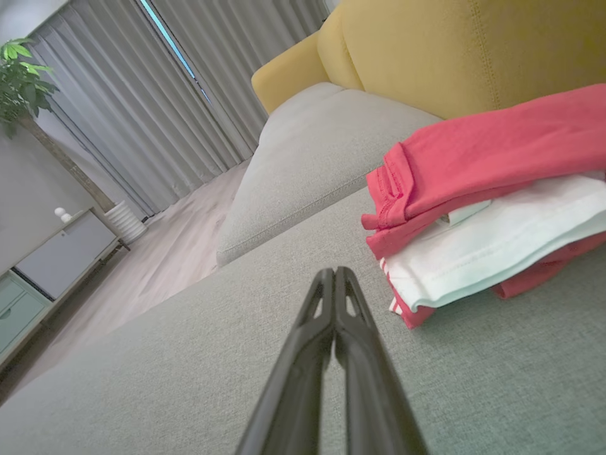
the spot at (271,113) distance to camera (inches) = 100.9
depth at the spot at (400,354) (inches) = 6.9
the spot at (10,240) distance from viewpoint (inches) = 95.8
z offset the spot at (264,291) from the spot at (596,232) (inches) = 7.1
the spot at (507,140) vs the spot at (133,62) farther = spot at (133,62)
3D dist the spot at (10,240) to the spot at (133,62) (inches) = 81.0
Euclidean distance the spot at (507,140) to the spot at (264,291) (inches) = 9.6
